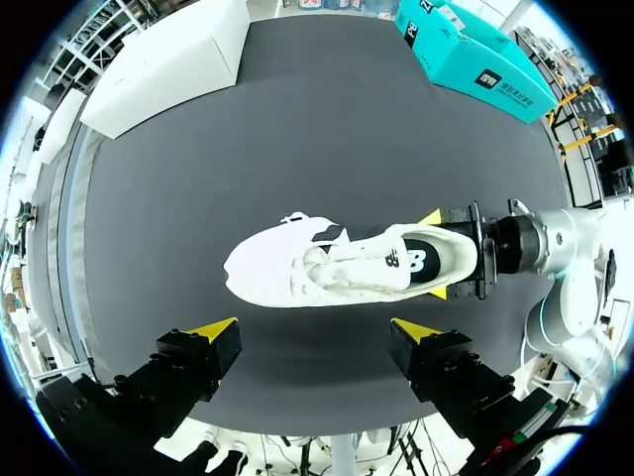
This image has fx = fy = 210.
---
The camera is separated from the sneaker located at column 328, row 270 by 20.0cm.
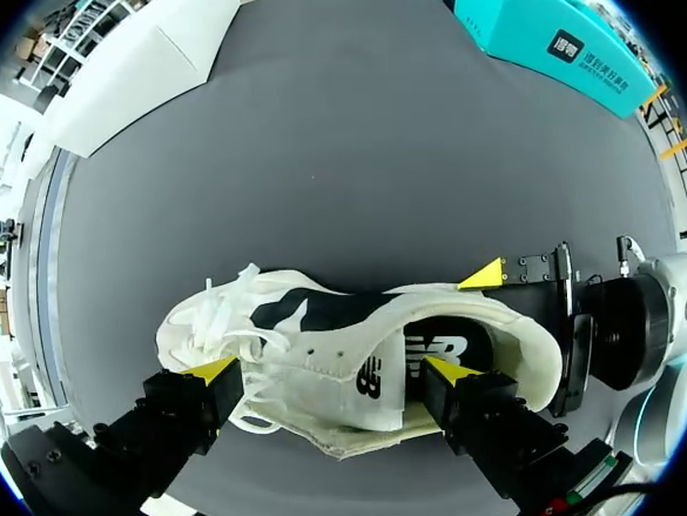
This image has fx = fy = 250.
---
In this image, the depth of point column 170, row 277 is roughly 22.3cm.
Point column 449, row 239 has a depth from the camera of 19.8cm.
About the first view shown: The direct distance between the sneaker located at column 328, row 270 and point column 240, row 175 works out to 20.0cm.
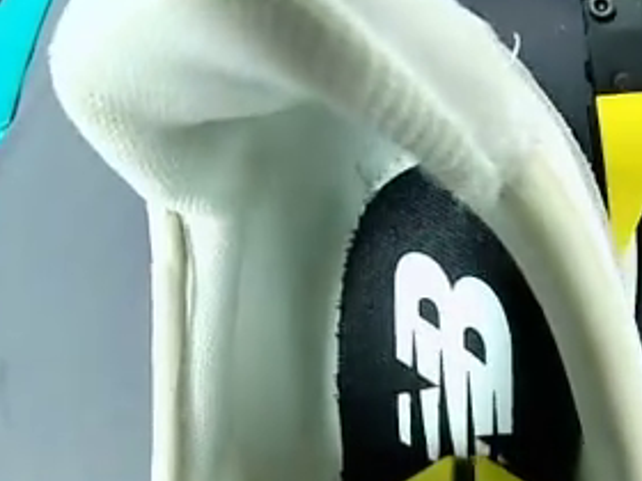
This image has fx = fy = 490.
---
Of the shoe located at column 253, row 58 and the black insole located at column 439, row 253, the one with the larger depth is the black insole.
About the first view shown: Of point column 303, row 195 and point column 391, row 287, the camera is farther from point column 303, row 195.
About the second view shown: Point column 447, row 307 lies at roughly 12.0cm from the camera.
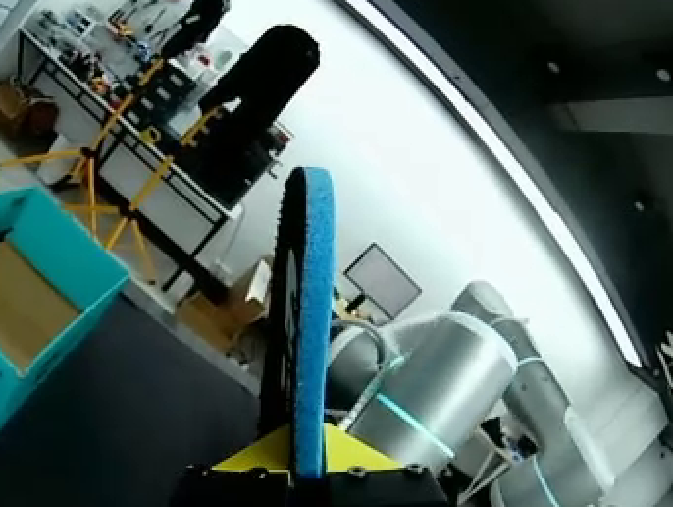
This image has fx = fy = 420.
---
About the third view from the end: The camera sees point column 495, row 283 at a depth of 15.3cm.
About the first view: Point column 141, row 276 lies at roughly 28.7cm from the camera.
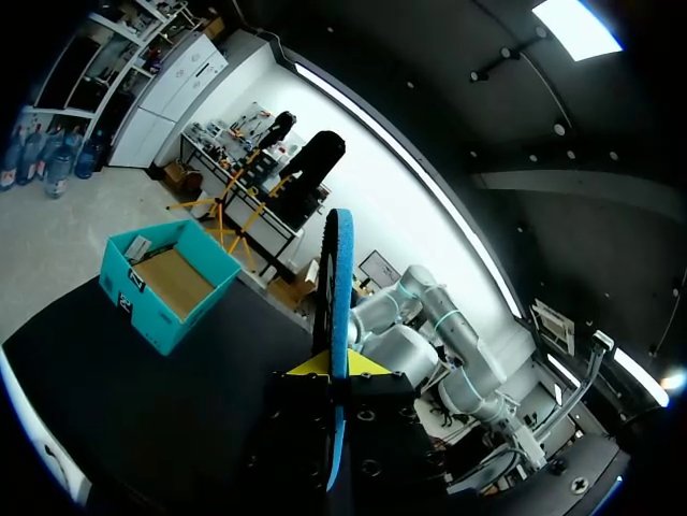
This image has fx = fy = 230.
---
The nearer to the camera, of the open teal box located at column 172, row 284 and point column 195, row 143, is the open teal box located at column 172, row 284.
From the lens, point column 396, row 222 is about 329.5cm away.
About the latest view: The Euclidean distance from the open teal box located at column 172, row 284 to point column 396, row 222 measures 310.7cm.
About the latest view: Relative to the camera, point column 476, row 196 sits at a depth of 284.2cm.
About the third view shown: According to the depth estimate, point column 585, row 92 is 12.2cm from the camera.
